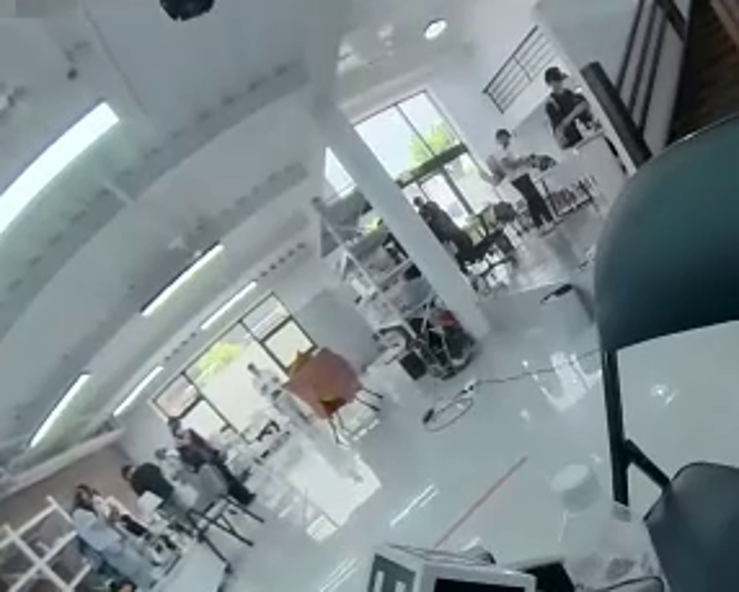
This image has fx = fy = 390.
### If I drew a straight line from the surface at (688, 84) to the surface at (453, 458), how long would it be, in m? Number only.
3.935

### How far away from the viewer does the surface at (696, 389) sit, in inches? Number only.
36.8

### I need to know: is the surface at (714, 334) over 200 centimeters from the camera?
no

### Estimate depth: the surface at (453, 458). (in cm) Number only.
185.8

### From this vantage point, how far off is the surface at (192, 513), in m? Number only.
3.230

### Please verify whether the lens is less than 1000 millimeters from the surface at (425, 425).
no

